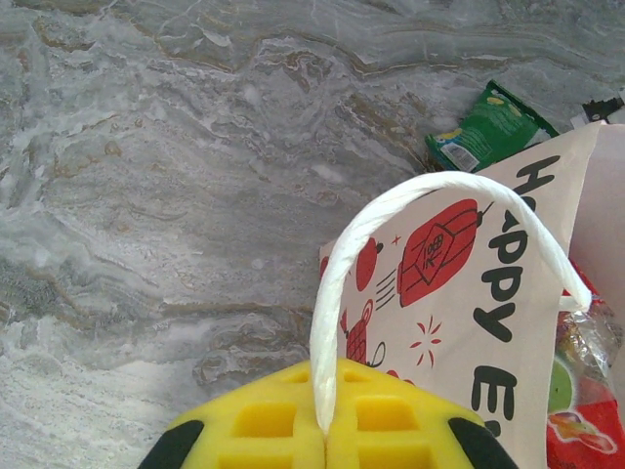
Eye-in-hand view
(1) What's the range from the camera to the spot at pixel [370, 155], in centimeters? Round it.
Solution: 40 cm
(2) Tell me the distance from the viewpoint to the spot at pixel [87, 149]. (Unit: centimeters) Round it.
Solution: 34 cm
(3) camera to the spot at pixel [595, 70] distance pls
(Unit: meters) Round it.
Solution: 0.50 m
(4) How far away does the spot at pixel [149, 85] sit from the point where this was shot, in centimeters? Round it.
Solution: 36 cm
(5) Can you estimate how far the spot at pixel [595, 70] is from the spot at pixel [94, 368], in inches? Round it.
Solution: 26 in
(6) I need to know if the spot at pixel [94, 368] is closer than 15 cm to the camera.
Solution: Nope
